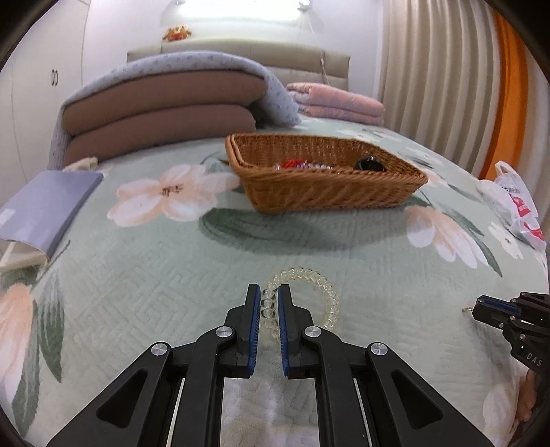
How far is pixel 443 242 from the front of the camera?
0.230m

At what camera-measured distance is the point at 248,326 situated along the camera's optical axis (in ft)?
0.280

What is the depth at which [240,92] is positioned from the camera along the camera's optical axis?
52.1 centimetres

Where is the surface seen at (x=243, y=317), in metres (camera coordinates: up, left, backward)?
(-0.037, 0.012, -0.091)

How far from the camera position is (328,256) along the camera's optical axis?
202 millimetres

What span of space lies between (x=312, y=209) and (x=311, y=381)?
0.649 feet

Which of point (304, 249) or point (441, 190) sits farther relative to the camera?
point (441, 190)

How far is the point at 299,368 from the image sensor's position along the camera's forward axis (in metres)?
0.067

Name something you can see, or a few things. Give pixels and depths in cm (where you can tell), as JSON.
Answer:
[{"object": "plastic bag", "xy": [519, 206]}, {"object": "grey blanket", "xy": [206, 62], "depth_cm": 42.9}, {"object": "brown wicker basket", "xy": [327, 193], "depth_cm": 23.3}, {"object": "lavender booklet", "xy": [44, 210]}, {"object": "quilted green bedspread", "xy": [172, 292], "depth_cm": 15.8}, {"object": "spiral hair tie", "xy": [302, 296]}]

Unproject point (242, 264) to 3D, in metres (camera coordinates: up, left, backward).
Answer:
(-0.026, 0.025, -0.188)

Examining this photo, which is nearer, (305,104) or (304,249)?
(304,249)

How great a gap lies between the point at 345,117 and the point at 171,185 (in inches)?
49.52

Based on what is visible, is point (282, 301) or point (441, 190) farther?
point (441, 190)

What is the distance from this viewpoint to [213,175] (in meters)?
0.340

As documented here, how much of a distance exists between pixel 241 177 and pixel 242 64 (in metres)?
0.517

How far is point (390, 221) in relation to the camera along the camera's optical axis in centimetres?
25.9

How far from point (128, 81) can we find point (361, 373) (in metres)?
0.704

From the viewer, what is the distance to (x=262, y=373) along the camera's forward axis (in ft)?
0.378
